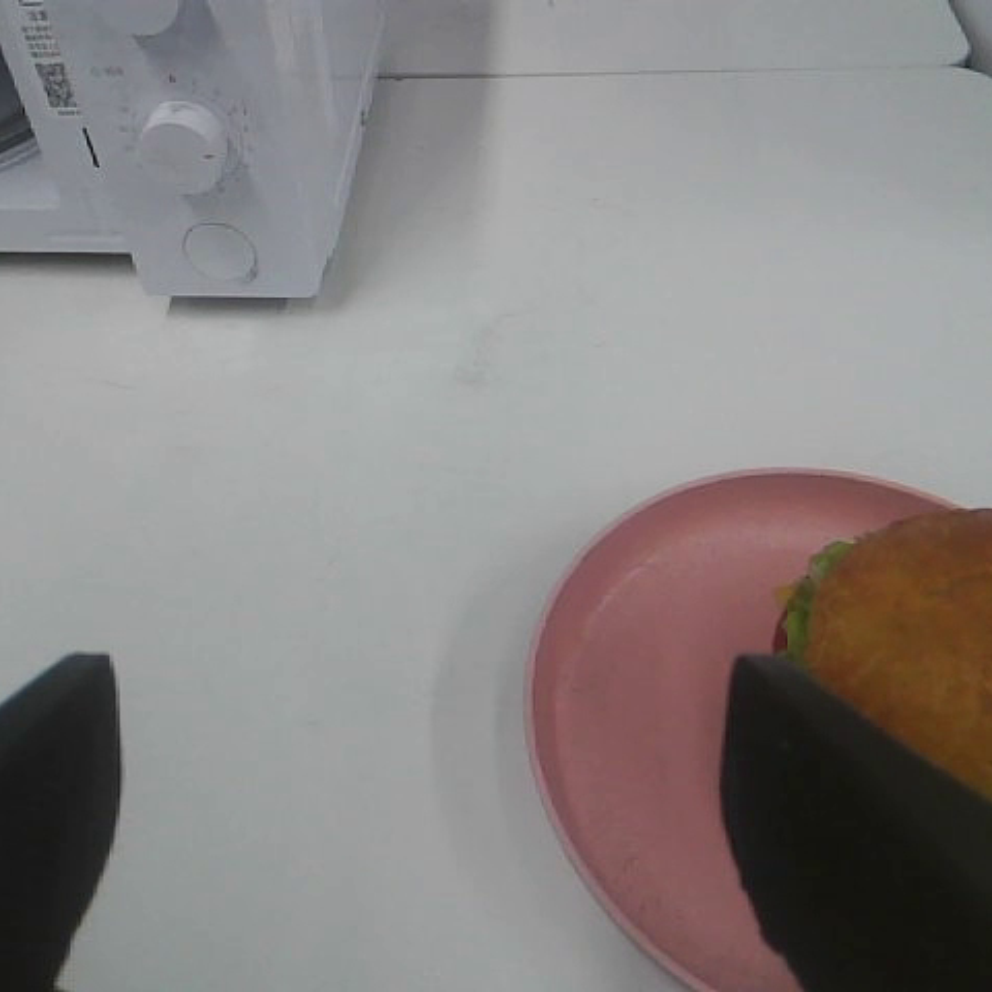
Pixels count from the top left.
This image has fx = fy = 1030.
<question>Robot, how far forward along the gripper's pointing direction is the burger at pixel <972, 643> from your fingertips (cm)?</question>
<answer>Roughly 13 centimeters ahead of the tips.</answer>
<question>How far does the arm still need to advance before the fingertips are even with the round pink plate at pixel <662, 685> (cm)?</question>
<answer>Approximately 22 centimeters.</answer>
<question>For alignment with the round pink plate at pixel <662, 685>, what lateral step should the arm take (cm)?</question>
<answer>From here, 9 centimeters to the right.</answer>
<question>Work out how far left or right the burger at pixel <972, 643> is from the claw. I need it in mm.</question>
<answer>It comes to 147 millimeters to the right.</answer>
